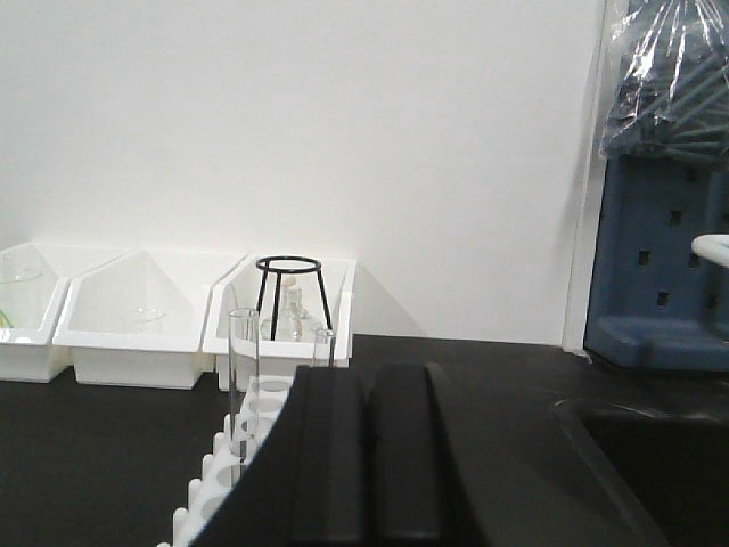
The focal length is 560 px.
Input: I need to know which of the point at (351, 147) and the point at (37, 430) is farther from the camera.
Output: The point at (351, 147)
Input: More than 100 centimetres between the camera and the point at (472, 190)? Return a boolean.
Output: False
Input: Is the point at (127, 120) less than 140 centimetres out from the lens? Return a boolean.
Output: True
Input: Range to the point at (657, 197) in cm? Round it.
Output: 77 centimetres
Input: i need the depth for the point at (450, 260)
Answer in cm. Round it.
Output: 82 centimetres
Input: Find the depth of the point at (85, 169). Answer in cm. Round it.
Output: 80 centimetres
